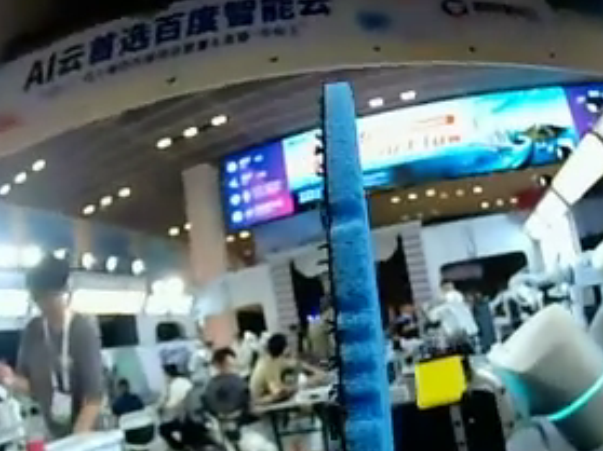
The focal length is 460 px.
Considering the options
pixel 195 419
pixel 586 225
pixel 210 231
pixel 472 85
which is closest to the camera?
pixel 195 419

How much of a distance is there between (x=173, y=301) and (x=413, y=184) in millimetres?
4329

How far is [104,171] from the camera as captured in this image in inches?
293.64

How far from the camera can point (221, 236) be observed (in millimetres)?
7619

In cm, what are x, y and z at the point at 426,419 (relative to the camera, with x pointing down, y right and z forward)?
(13.9, 8.9, 29.8)

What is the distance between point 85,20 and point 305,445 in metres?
6.203

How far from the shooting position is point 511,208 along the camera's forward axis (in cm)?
660.9

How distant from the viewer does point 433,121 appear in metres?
6.988

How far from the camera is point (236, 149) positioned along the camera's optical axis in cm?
812.3

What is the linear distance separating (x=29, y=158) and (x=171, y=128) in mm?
2398

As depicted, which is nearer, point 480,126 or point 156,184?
point 480,126

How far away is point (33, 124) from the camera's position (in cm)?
580.7

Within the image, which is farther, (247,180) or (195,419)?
(247,180)

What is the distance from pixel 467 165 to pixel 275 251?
11.024 ft

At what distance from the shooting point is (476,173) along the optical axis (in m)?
6.729

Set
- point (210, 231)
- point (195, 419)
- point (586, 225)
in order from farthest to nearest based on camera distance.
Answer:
point (210, 231) → point (586, 225) → point (195, 419)

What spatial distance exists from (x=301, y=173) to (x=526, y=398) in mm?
7420

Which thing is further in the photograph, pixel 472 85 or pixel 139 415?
pixel 472 85

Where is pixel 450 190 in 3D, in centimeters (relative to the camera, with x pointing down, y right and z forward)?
(-59.8, 228.0, 690.7)

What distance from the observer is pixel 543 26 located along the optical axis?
5352mm

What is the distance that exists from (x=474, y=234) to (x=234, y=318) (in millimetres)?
3925

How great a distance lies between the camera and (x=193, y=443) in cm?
488.7

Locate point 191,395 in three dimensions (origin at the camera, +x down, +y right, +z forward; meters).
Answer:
(1.900, -1.344, 4.986)
